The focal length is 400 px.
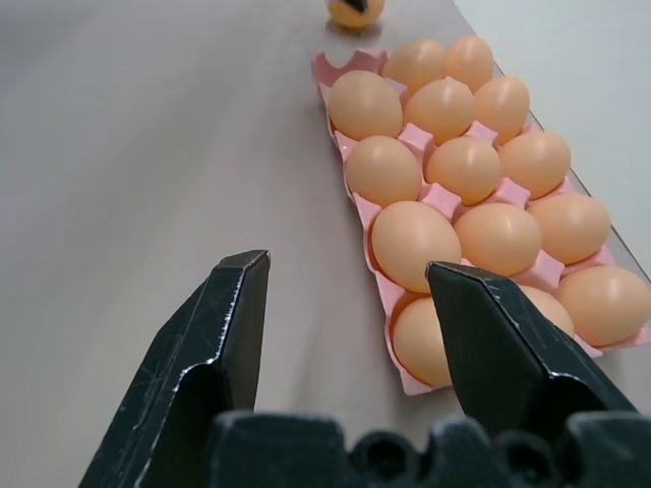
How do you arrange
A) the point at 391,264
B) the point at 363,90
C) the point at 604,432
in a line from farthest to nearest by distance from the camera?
1. the point at 363,90
2. the point at 391,264
3. the point at 604,432

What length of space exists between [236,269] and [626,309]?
0.650 feet

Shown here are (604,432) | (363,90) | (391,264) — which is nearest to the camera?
(604,432)

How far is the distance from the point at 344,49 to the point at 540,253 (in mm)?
226

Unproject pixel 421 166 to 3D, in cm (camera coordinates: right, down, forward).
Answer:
(6.0, -4.6, 23.6)

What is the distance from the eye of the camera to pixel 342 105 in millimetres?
238

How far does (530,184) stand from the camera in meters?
0.236

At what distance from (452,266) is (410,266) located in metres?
0.089

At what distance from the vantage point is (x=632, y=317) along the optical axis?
0.189 m

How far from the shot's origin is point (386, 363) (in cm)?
19.7

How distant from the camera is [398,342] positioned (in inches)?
6.78

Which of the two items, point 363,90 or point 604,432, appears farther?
point 363,90

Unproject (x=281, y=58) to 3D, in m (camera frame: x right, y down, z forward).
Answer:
(-0.030, -0.143, 0.308)

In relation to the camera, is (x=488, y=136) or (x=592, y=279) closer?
(x=592, y=279)

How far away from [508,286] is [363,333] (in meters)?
0.135

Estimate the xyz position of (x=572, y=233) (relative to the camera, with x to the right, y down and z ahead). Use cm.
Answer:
(13.3, -0.5, 20.9)

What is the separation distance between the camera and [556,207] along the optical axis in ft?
0.714

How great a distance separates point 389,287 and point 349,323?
0.102 feet

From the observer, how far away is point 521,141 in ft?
0.791

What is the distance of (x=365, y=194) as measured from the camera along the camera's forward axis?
0.709ft

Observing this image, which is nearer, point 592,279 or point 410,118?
point 592,279

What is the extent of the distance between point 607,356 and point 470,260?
0.334 ft

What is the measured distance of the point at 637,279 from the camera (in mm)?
194
